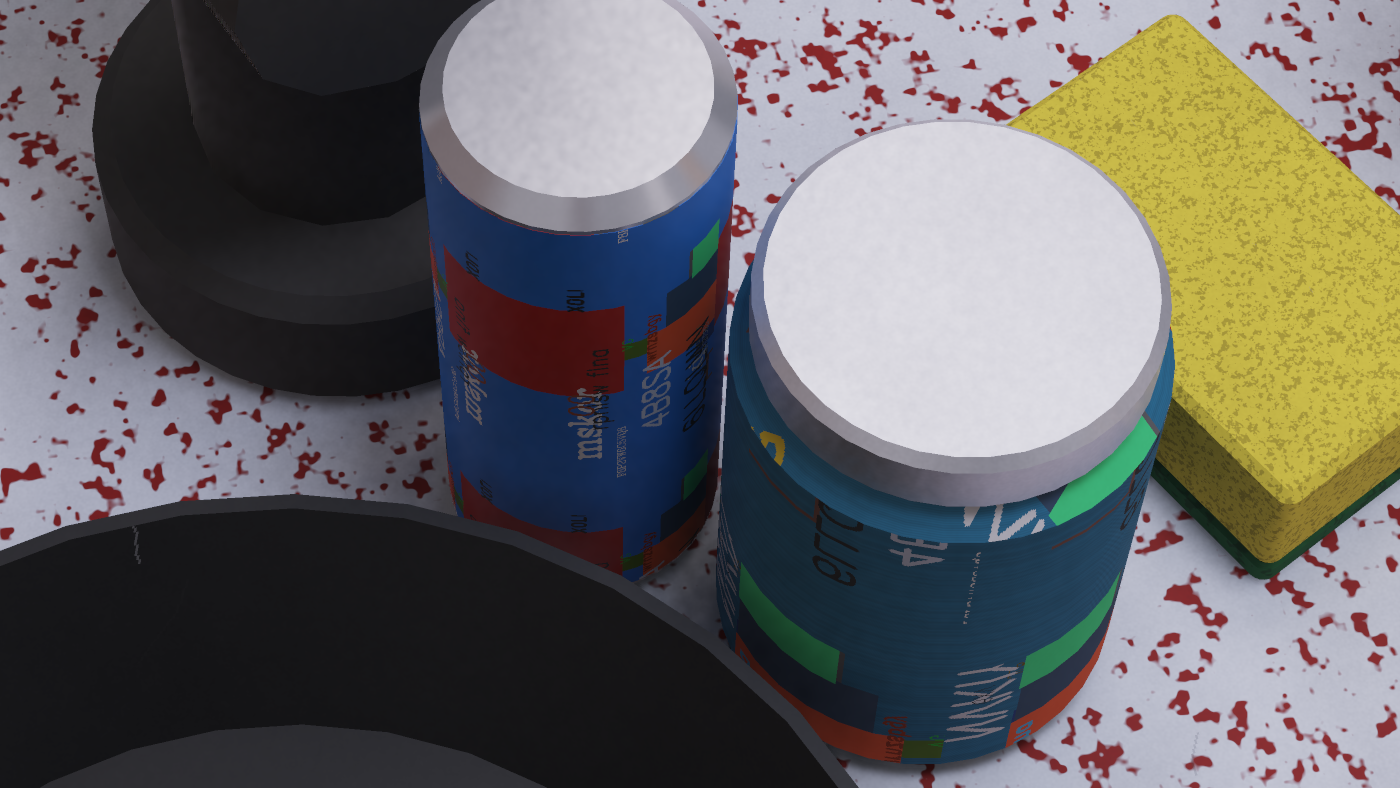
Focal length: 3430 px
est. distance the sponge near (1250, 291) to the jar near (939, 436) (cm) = 13
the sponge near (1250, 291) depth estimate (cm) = 67
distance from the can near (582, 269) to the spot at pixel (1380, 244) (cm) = 19
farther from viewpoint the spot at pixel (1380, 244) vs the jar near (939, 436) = spot at pixel (1380, 244)
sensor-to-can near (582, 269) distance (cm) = 57
